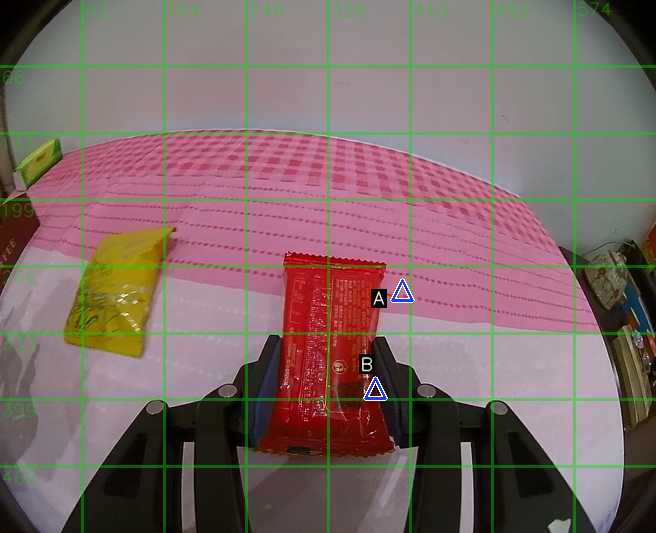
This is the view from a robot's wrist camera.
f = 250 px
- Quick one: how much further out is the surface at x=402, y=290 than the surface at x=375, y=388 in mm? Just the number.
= 64
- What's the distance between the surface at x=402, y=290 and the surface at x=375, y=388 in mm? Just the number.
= 81
